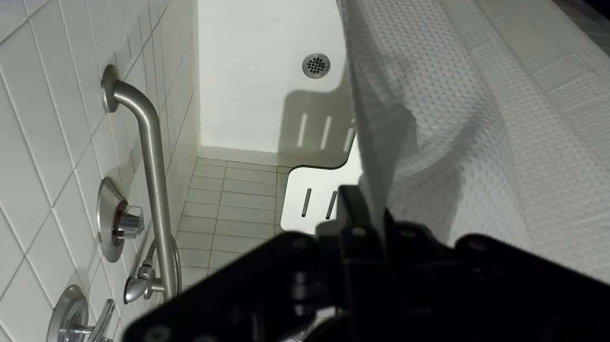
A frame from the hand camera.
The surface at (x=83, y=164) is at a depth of 24.8 inches.
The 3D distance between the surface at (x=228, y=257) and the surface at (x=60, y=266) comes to 37.1 inches.
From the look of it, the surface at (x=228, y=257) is 59.7 inches from the camera.
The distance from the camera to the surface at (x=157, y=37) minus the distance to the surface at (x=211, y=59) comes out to -25.2 inches.
